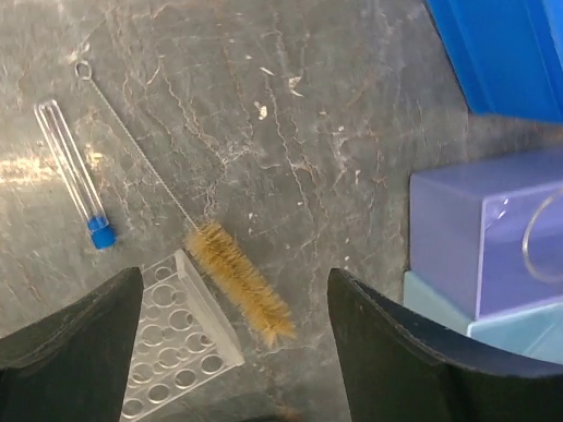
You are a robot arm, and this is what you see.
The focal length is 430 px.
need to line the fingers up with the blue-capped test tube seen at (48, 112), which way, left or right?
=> Left
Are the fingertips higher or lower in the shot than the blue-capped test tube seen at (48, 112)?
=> Lower
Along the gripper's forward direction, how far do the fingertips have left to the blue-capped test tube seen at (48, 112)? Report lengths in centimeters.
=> 11.4cm
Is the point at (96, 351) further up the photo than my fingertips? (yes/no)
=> No
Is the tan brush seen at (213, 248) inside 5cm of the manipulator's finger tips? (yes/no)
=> No
